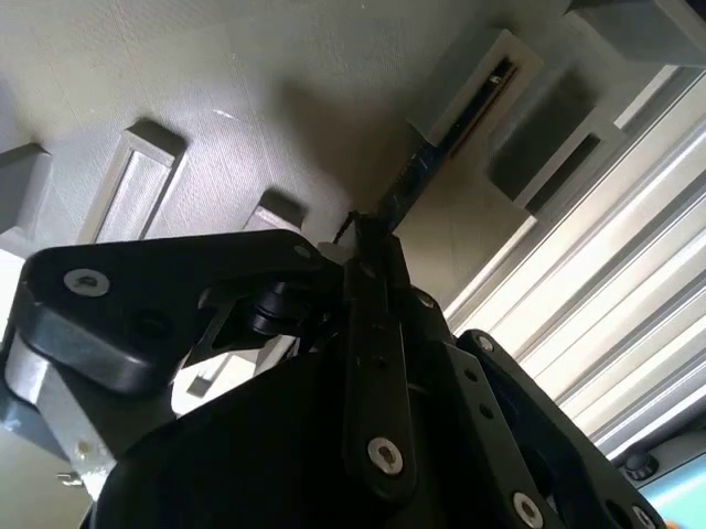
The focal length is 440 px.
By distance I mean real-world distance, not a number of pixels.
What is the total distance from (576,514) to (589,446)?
0.016 m

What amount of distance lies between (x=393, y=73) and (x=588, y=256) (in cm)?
11.3

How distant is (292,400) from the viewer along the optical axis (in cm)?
7.5

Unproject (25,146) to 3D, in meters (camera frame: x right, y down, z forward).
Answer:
(-0.109, -0.039, 0.145)

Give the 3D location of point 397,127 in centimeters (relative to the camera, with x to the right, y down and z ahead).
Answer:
(1.6, -4.6, 14.8)

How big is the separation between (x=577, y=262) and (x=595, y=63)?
0.080m

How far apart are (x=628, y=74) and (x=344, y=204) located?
4.09 inches

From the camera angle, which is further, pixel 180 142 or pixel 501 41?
pixel 180 142

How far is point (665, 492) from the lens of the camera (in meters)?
0.217

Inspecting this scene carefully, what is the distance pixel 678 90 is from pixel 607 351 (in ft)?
0.388

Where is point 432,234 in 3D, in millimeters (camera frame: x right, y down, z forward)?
(31, -11, 167)

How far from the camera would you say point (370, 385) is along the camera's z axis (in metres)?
0.075

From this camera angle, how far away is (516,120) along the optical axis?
14.8 cm

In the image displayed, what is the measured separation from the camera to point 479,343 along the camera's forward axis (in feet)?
0.367

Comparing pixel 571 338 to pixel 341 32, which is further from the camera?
pixel 571 338

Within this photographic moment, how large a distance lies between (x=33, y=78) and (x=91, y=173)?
32 mm

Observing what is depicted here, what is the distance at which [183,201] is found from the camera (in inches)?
6.15

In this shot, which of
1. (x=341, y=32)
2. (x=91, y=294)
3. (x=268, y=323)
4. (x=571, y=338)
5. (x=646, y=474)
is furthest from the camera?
(x=646, y=474)

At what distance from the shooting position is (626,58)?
139 mm

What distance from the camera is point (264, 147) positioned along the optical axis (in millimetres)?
149

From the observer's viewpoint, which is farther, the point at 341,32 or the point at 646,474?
the point at 646,474

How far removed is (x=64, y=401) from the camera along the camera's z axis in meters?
0.065

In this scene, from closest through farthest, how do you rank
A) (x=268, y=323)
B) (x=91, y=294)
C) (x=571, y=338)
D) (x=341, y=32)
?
(x=91, y=294), (x=268, y=323), (x=341, y=32), (x=571, y=338)
